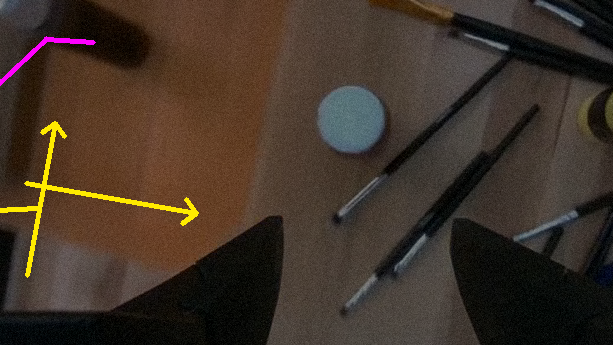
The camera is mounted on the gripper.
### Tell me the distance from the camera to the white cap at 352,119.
It's 6.0 inches away.

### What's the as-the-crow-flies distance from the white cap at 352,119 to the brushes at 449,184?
Around 4.6 inches.

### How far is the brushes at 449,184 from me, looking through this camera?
About 9.4 inches from the camera.

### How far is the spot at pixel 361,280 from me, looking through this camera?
9.9 inches.

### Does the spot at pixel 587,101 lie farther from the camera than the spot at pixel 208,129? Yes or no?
No.

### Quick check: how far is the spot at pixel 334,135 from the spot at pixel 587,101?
Roughly 6.7 inches in a straight line.

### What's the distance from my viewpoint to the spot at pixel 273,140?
10.3 inches, roughly.

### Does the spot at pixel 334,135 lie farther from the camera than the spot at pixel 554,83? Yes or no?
No.

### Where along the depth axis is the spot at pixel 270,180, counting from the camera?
Somewhere near 10.3 inches.

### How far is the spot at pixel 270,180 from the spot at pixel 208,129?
It comes to 2.2 inches.

